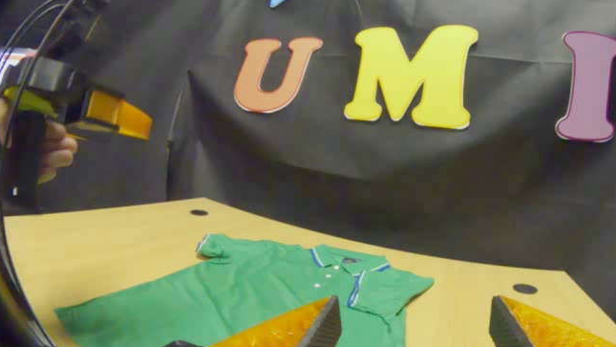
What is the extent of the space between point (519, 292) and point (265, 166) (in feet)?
2.627

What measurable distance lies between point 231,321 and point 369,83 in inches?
28.04

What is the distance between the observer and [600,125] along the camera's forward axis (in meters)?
0.431

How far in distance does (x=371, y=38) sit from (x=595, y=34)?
0.616 m

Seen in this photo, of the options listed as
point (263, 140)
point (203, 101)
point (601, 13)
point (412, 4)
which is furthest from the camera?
point (203, 101)

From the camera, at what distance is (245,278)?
518 mm

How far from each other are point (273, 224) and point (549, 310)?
28.97 inches

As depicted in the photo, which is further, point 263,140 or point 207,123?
point 207,123

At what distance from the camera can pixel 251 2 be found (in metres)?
1.122

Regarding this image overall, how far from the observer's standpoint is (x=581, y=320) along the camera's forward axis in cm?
29.8

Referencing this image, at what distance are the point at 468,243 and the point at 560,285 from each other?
10.47 inches

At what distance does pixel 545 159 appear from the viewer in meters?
0.529

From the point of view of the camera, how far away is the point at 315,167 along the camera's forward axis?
0.877 meters

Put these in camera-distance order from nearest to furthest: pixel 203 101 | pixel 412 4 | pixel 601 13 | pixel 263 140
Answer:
pixel 601 13 → pixel 412 4 → pixel 263 140 → pixel 203 101

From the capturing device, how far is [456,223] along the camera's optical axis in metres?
0.682

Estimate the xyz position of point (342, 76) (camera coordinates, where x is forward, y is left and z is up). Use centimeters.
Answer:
(84.8, -8.6, 31.5)

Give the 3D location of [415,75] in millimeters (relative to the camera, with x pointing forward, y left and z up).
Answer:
(708, -260, 288)

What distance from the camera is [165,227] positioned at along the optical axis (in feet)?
2.407

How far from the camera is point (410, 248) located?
2.494 feet

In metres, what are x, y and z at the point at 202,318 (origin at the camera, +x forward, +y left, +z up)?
(0.383, 0.174, -0.228)

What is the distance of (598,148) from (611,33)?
0.348 m

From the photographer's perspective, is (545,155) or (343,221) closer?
(545,155)

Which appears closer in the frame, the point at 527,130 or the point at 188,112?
the point at 527,130
